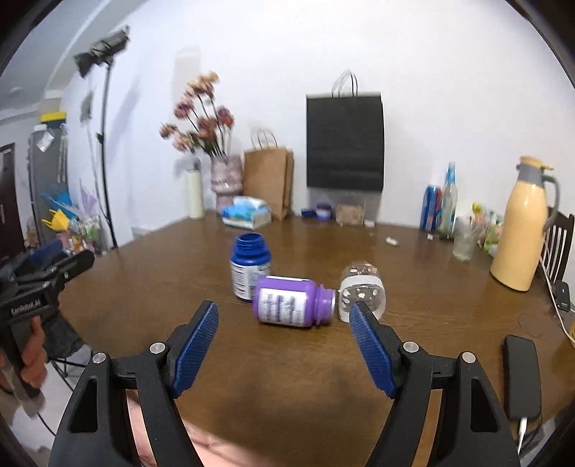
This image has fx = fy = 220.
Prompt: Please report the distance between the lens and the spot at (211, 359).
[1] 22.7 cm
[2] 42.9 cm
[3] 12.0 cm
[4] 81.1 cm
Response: [1] 22.7 cm

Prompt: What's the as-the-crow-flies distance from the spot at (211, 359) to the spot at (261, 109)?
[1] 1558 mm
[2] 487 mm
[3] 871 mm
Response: [3] 871 mm

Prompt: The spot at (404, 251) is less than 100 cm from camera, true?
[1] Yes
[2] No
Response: [1] Yes

